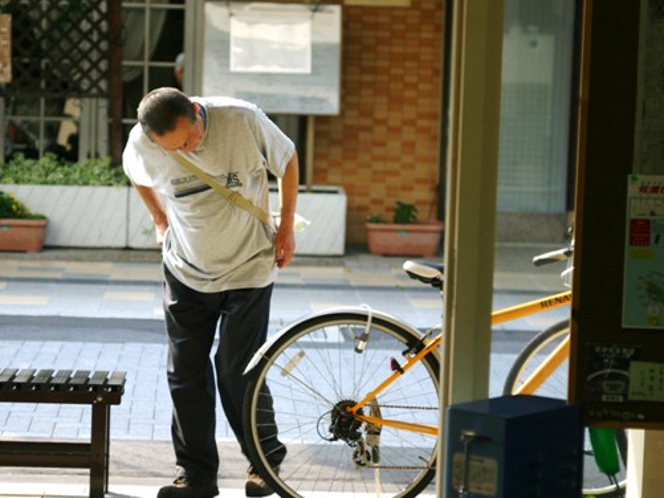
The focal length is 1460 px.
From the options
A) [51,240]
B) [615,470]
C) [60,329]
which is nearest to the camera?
[615,470]

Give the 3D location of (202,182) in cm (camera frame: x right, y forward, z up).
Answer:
(-50, 564, 26)

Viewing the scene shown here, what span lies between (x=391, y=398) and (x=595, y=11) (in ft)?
10.6

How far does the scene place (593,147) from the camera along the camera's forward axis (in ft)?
13.3

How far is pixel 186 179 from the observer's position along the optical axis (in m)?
5.65

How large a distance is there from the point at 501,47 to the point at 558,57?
33.2ft

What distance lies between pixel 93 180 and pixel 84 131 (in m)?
1.48

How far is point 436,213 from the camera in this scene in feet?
49.2

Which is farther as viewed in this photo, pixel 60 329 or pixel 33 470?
pixel 60 329

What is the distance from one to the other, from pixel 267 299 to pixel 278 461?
64 centimetres

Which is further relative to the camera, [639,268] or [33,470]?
[33,470]

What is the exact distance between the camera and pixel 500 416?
3.79 metres

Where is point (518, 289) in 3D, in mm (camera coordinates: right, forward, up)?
(834, 6520, -180)

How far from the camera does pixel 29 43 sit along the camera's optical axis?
14.3 m

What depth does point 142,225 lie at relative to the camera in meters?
13.7

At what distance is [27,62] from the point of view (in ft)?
47.1

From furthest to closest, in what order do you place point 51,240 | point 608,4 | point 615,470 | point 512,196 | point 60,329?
point 51,240 > point 60,329 > point 512,196 > point 615,470 > point 608,4

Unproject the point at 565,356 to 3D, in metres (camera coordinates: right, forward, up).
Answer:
(0.96, 5.99, -0.44)

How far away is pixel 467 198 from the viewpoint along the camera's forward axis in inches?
160

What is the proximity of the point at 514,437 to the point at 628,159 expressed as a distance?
856 millimetres

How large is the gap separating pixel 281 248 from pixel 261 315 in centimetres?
28

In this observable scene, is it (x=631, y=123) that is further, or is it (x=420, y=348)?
(x=420, y=348)

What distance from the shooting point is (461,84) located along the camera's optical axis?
403 cm
